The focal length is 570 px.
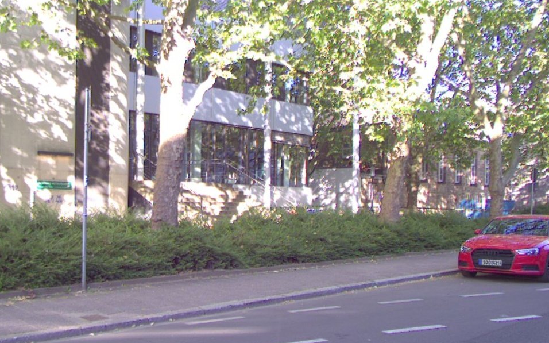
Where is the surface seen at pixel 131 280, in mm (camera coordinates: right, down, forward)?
(-2482, 1839, 9651)

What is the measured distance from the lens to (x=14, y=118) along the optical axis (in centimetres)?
1606

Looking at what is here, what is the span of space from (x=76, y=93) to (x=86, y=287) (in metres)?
10.5

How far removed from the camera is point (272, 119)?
108 ft

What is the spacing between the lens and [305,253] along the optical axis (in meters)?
13.8

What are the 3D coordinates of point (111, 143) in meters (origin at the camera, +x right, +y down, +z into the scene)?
(-5.53, -0.92, 18.81)

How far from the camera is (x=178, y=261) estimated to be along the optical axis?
35.9 ft

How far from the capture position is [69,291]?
8.64m

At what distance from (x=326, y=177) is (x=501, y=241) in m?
32.7

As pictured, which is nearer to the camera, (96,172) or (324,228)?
(324,228)

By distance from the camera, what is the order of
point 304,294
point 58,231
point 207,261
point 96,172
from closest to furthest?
point 58,231
point 304,294
point 207,261
point 96,172

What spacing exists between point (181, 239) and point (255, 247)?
2217 millimetres

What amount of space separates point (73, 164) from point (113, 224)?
783 cm

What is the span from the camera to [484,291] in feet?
36.9

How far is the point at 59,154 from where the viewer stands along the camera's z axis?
56.5 ft

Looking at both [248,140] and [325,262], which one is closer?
[325,262]

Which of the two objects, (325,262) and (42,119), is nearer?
(325,262)

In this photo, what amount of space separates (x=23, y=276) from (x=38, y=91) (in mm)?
9930

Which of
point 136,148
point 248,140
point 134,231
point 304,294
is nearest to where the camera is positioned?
point 304,294

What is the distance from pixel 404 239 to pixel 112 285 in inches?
402

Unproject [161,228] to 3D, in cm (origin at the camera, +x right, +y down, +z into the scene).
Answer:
(-224, 109, 1107)

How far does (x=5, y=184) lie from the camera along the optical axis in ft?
51.8

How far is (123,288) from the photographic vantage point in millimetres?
9121
